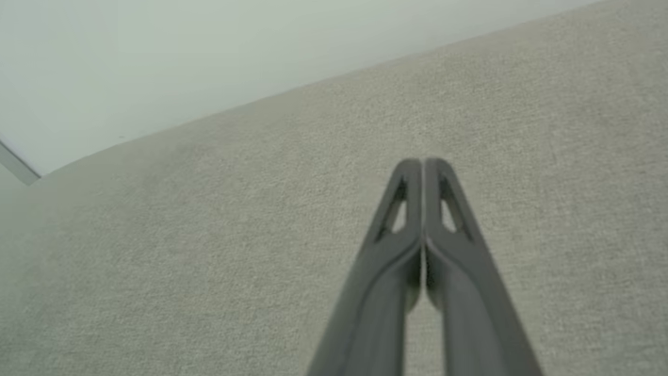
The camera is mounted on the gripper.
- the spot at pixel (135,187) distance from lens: 21 inches
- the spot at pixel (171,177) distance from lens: 20 inches
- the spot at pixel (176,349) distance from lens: 12 inches
